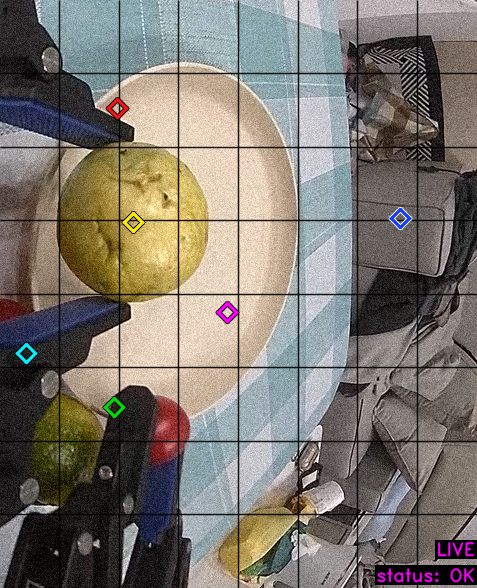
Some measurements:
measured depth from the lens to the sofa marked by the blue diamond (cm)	86
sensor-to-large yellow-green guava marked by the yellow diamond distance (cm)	9
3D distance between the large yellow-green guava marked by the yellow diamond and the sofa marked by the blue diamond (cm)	90
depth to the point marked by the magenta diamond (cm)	26
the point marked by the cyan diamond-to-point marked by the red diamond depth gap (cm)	7
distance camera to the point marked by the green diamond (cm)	14
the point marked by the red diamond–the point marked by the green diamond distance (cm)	13
